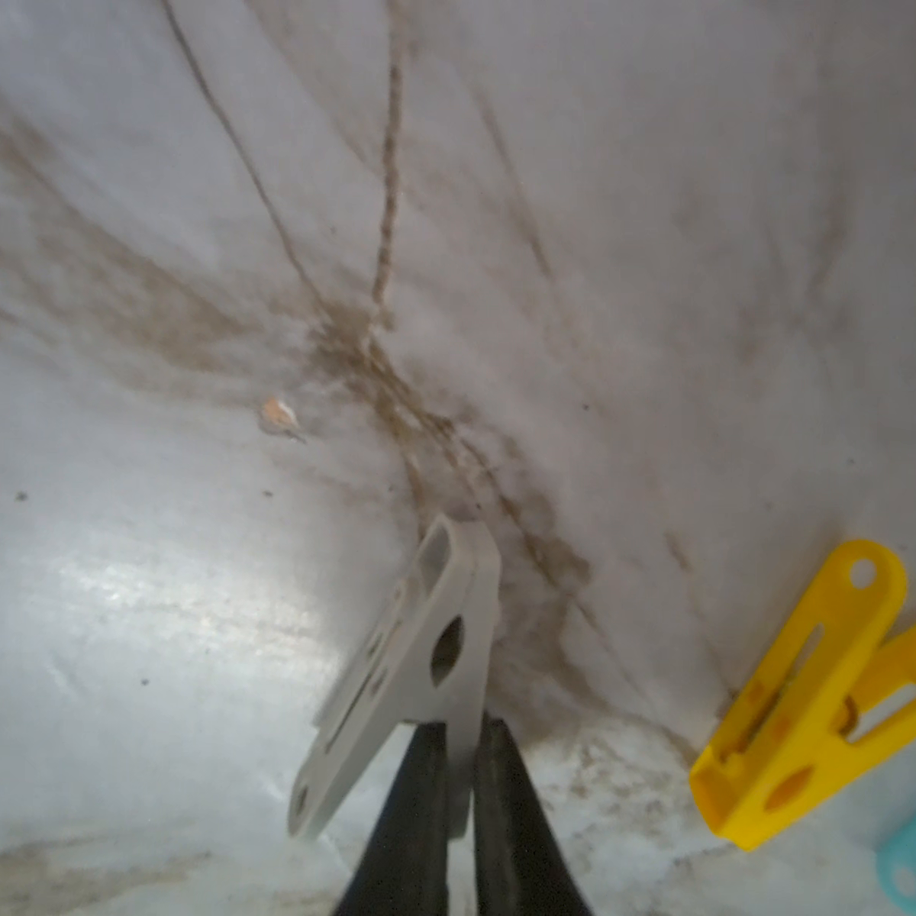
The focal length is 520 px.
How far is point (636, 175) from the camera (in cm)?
6.8
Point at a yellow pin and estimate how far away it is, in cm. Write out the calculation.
Location: (833, 704)
Endpoints: (739, 846), (903, 632)
Size in pixels = sqrt((903 - 739)^2 + (846 - 632)^2) = 270 px
Physical size: about 4.7 cm
Distance from the camera = focal length * physical size / size in pixels = 520 * 4.7 / 270 = 9.1 cm
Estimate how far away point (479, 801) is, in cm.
7.5
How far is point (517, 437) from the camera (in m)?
0.079
